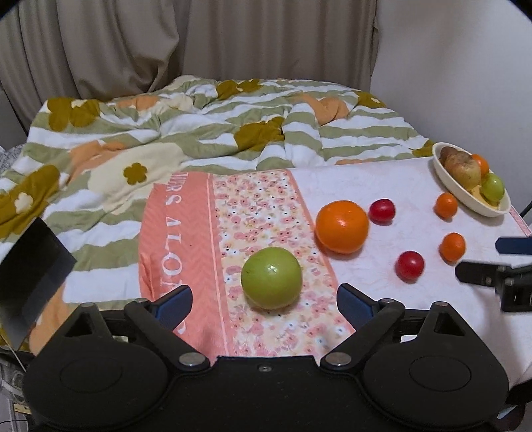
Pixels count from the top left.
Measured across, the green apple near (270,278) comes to 0.050 metres.
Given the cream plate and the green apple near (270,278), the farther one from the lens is the cream plate.
